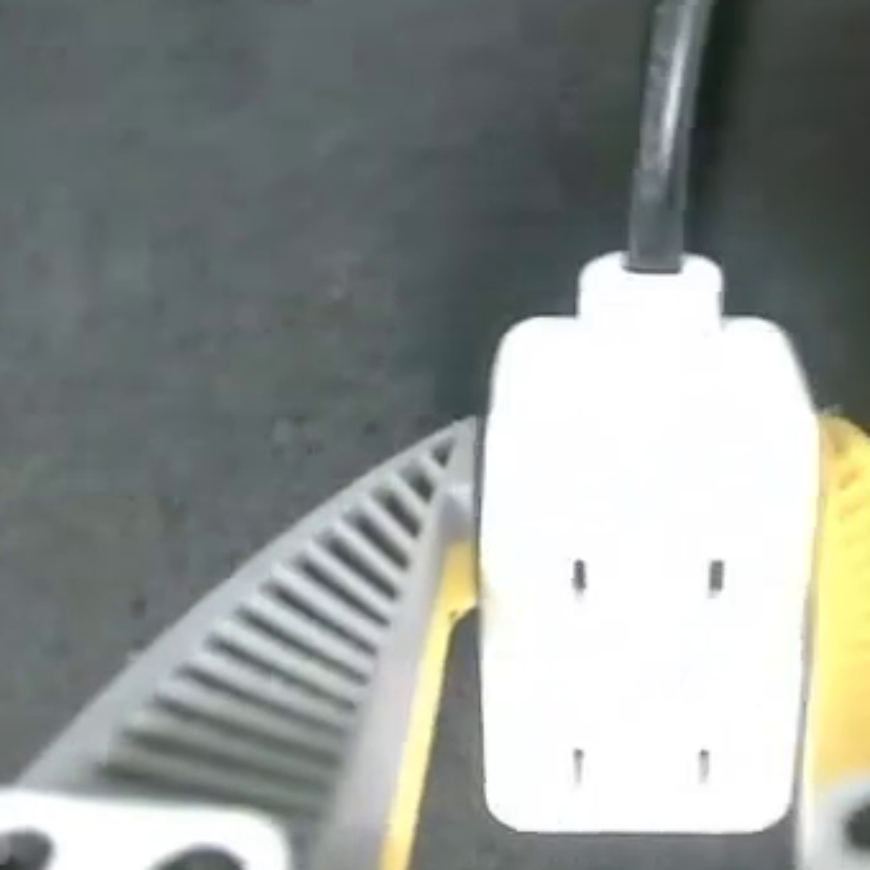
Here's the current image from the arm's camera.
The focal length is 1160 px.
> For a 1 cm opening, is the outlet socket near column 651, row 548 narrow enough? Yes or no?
no
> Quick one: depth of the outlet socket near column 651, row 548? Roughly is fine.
Approximately 9 cm.
